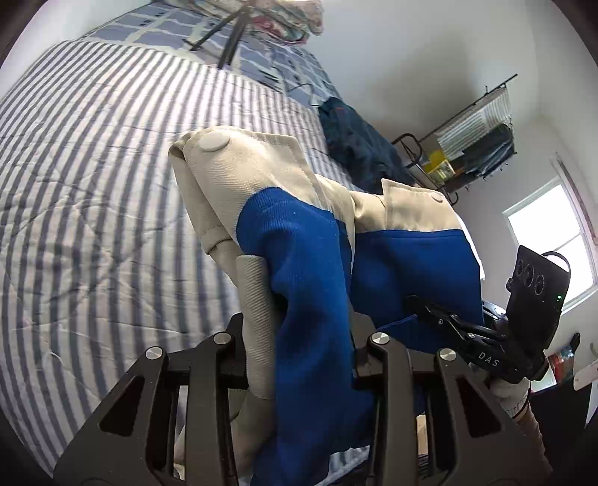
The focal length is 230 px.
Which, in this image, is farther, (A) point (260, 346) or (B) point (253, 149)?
(B) point (253, 149)

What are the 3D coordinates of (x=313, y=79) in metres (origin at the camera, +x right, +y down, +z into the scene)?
(0.061, -0.697, 0.850)

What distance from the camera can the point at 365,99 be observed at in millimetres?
1688

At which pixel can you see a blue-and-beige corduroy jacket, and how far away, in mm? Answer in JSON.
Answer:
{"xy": [307, 262], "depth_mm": 76}

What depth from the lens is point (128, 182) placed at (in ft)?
0.662

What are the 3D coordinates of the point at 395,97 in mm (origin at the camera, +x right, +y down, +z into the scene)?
(865, -1264, 1672)

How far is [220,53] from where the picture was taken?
1.550 ft

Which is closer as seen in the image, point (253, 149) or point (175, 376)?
point (175, 376)

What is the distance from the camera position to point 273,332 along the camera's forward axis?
0.075 m

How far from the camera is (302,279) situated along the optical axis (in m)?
0.072

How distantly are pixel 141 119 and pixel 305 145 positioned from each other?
0.341 m

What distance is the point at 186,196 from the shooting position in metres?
0.109

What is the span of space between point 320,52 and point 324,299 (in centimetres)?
178.7

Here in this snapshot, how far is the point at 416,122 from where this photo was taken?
1957 millimetres

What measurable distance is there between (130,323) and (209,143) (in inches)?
6.69

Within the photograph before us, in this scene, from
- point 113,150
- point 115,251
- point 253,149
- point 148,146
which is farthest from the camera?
point 148,146

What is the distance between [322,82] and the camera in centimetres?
93.0

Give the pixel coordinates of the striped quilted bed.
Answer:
(93, 187)

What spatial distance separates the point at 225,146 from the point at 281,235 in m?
0.055
